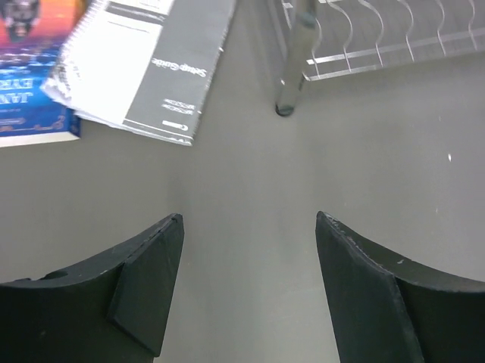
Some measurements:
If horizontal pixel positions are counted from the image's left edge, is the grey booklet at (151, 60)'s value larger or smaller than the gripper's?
smaller
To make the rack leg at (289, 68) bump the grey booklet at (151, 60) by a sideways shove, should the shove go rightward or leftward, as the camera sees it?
leftward
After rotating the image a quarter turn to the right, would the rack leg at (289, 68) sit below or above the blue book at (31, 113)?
below
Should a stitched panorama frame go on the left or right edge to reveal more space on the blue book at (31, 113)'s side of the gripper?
left
